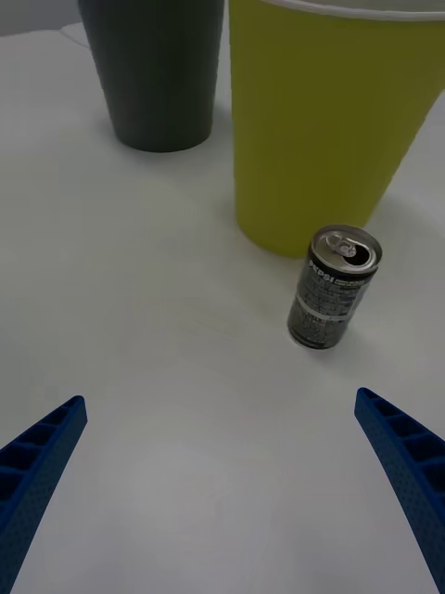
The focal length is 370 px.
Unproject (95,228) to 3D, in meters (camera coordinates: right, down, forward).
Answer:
(-0.144, -0.082, 0.423)

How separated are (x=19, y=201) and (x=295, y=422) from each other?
408 millimetres

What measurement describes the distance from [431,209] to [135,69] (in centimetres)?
42.0

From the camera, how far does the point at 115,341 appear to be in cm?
32.2

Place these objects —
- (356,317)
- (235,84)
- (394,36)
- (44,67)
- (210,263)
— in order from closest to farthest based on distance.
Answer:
(394,36)
(235,84)
(356,317)
(210,263)
(44,67)

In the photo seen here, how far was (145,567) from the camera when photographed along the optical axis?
0.217 m

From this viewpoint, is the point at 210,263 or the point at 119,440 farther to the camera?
the point at 210,263

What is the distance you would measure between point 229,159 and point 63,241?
274 mm

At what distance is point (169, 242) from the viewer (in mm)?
416

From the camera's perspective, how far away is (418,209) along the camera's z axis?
1.559ft

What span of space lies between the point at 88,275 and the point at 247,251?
0.172 metres

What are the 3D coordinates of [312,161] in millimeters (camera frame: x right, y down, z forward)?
(82, -119, 315)

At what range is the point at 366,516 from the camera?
0.244m

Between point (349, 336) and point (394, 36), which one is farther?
point (349, 336)

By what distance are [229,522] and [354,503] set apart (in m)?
0.088

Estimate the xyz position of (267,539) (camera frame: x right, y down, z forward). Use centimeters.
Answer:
(3.1, 15.4, 23.1)

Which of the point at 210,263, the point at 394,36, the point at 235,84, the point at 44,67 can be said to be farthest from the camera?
the point at 44,67

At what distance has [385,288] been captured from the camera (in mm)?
385

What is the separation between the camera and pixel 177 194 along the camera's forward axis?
0.480 metres

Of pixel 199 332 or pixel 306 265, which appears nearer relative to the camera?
pixel 306 265

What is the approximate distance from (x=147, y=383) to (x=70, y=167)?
14.18 inches

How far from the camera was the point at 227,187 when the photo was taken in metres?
0.494

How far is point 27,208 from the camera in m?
0.439
